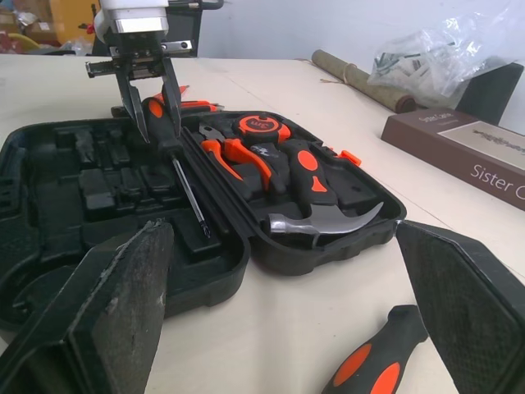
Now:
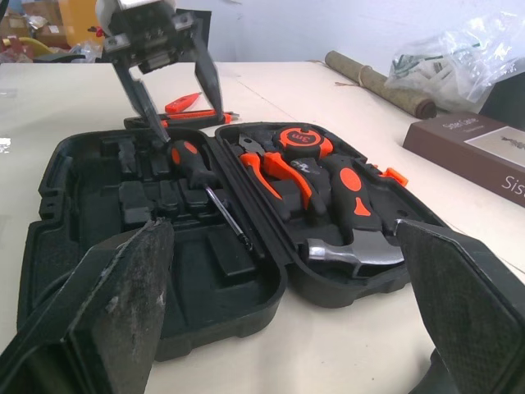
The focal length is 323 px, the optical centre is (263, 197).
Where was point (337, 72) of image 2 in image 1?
[323, 70]
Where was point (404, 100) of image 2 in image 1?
[385, 96]
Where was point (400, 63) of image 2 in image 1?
[382, 61]
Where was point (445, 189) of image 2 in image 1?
[416, 177]
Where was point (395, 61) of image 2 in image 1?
[377, 59]
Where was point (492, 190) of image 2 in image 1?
[462, 179]
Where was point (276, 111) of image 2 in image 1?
[259, 104]
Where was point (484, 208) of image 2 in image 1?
[452, 194]
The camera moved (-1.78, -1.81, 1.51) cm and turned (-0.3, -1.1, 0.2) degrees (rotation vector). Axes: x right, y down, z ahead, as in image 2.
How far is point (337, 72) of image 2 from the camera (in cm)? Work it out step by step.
Match in image 1: (323, 70)
Lens distortion: small
Without the rotation = (323, 70) rotated by (0.3, 1.1, -0.2) degrees = (329, 67)
Parallax in x = 329 - 337 = -8 px, too small to triangulate
Depth by eye ≈ 80.6 cm
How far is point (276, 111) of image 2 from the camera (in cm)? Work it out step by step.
Match in image 1: (259, 104)
Lens distortion: small
Without the rotation = (259, 104) rotated by (0.3, 1.1, -0.2) degrees = (265, 102)
Parallax in x = 265 - 276 = -11 px
Pixels from centre = 265 - 263 = 2 px
Depth = (focal length * move right - pixels from centre * move ahead) / parallax = (323 * (-1.78) - 2 * 1.51) / (-11) = (-574.94 - 3.02) / (-11) = -577.96 / (-11) = 52.5 cm
